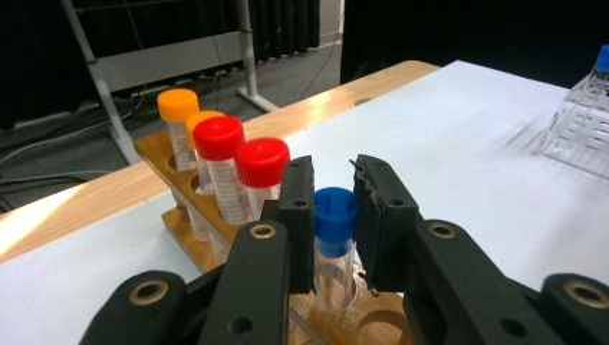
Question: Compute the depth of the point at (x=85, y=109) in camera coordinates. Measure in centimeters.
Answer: 176.9cm

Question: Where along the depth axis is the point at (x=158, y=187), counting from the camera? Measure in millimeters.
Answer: 330mm

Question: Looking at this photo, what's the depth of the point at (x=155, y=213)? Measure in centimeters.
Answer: 27.7cm

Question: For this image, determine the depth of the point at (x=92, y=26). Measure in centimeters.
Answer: 148.9cm

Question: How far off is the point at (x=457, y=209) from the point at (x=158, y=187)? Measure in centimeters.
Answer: 29.8cm

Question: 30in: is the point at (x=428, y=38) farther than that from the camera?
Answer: yes

